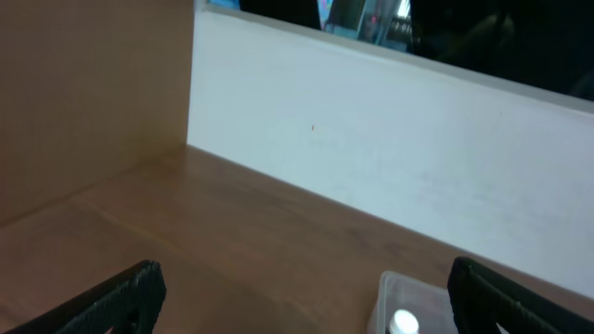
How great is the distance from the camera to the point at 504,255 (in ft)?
2.25

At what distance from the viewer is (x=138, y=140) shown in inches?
27.46

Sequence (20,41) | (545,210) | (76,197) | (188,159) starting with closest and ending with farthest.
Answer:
(20,41) < (76,197) < (545,210) < (188,159)

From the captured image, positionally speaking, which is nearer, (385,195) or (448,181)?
(448,181)

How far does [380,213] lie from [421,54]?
0.38 meters

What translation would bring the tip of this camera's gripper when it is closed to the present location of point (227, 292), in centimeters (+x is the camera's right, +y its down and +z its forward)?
(-10.9, 15.9, 36.7)

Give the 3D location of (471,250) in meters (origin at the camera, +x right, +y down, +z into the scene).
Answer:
(0.408, 0.198, 0.708)

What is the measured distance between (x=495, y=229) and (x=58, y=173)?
89.9 centimetres

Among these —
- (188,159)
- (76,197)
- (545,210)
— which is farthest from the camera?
(188,159)

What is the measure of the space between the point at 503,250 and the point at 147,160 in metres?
0.87

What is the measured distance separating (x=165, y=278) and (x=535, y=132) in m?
0.72

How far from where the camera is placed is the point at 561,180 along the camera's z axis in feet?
1.96

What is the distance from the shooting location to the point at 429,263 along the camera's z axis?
2.085 ft

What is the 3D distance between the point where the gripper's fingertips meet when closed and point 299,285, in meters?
0.44

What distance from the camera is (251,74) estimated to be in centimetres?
73.5

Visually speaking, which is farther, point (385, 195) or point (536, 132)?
point (385, 195)

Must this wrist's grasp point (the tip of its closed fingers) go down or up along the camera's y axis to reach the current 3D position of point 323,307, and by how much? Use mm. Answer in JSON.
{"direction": "down", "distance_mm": 190}

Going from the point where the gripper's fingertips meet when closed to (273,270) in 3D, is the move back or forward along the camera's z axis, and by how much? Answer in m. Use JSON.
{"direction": "forward", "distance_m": 0.429}

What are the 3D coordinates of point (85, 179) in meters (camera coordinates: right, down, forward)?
(-0.430, 0.025, 0.601)

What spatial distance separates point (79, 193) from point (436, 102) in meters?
0.74

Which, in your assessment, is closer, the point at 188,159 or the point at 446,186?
the point at 446,186

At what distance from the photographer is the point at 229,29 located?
0.71m

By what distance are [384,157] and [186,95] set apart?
0.54 meters

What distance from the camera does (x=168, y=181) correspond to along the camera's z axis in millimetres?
689

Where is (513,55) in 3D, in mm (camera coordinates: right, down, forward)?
(416, -218, 579)

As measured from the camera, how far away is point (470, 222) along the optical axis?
687mm

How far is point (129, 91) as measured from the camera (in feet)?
2.05
